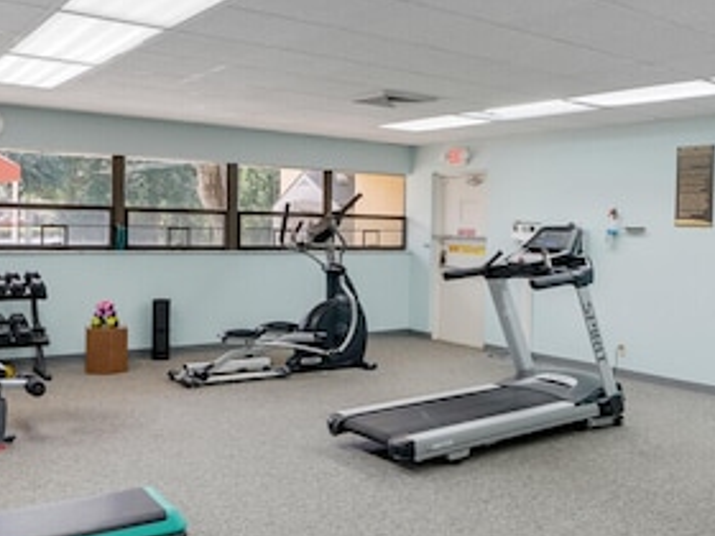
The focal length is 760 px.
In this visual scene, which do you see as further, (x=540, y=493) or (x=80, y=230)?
(x=80, y=230)

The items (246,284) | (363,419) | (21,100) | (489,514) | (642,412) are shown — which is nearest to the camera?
(489,514)

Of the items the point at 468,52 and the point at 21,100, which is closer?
the point at 468,52

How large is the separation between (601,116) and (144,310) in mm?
4899

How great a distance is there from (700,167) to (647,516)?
376 cm

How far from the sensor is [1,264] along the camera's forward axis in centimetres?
731

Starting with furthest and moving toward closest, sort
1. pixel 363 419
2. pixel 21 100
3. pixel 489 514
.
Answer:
1. pixel 21 100
2. pixel 363 419
3. pixel 489 514

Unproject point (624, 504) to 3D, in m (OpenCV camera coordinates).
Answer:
(1.40, 1.23, 3.93)

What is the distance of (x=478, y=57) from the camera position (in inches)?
176

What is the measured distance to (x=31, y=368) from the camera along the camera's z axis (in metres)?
7.22

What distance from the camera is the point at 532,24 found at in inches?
147

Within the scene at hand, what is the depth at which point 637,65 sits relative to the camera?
453cm

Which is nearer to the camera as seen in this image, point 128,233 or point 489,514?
point 489,514

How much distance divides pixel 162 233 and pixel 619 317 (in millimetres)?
4754

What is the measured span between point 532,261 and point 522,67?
1471mm

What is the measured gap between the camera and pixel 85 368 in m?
7.39

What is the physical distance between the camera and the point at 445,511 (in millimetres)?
3845

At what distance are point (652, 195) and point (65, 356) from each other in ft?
19.0

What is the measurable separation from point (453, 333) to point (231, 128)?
140 inches

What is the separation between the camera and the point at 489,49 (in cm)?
429

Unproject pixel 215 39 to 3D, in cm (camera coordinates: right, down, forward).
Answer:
(-78, -129, 432)

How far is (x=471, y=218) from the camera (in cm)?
900

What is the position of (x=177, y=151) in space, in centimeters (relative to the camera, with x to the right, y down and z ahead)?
(-186, -122, 810)
